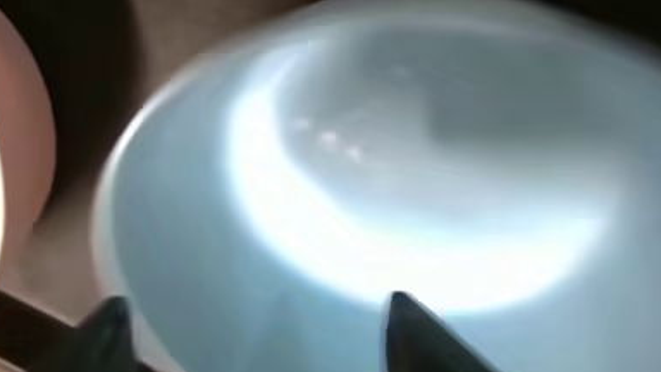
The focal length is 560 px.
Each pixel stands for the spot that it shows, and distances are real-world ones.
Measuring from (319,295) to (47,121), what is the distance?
0.092 m

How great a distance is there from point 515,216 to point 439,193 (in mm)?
19

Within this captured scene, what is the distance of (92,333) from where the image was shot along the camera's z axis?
75 millimetres

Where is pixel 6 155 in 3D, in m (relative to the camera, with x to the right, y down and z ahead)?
(-0.073, -0.006, 0.116)

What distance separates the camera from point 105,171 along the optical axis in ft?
0.532

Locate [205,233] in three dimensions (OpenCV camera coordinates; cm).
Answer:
(-3.4, 1.3, 14.8)

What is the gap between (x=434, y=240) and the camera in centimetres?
15.7

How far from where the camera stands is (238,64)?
143 millimetres

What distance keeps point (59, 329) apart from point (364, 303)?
0.104 m

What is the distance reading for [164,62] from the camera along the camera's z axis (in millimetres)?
151

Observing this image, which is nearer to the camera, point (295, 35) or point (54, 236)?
point (295, 35)

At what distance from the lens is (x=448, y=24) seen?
13.6cm

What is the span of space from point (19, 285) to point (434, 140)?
14.0 cm

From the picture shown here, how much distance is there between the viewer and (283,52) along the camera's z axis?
5.54 inches

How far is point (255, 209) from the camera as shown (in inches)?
6.09

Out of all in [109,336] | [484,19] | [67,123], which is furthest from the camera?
[67,123]

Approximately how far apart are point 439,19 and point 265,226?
0.071 metres

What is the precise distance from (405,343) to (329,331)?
72 millimetres

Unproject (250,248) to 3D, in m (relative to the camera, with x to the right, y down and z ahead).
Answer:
(-0.022, 0.017, 0.155)

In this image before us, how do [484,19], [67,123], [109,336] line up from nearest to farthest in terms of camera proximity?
[109,336]
[484,19]
[67,123]

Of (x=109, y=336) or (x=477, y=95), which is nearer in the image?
(x=109, y=336)

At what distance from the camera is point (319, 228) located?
0.158 m

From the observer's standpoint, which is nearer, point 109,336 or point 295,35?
point 109,336
